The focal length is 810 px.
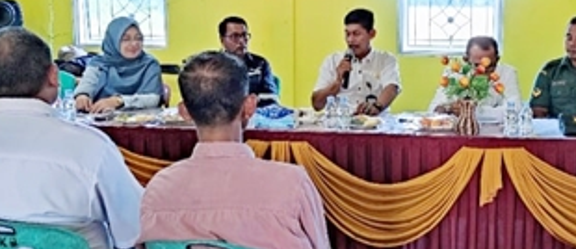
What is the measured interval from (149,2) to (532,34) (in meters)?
2.81

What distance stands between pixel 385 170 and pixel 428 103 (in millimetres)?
2388

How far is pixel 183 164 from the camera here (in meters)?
1.84

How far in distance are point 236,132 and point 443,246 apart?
5.68 ft

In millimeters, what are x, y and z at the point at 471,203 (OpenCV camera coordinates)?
(745, 323, 3283)

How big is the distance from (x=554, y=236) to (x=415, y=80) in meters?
2.59

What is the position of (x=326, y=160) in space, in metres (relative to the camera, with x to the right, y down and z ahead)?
(0.16, 0.15, 3.39)

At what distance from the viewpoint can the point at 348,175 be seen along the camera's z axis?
337cm

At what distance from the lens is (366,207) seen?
11.1ft

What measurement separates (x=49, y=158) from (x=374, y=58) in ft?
9.17

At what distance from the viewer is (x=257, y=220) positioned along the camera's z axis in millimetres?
1739

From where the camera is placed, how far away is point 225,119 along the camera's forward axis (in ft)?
6.14

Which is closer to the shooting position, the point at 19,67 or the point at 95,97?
the point at 19,67

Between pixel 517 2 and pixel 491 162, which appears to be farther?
pixel 517 2

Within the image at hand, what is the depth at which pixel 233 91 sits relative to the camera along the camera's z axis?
1.88 metres

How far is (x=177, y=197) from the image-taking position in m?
1.79

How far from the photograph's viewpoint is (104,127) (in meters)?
3.74

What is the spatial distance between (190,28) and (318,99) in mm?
1952

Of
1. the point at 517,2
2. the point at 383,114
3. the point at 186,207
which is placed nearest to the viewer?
the point at 186,207

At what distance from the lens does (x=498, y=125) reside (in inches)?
135

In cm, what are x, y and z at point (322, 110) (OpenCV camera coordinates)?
(17, -7, 399)

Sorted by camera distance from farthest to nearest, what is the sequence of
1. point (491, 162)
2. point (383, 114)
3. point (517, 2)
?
point (517, 2)
point (383, 114)
point (491, 162)

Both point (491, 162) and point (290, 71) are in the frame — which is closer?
point (491, 162)
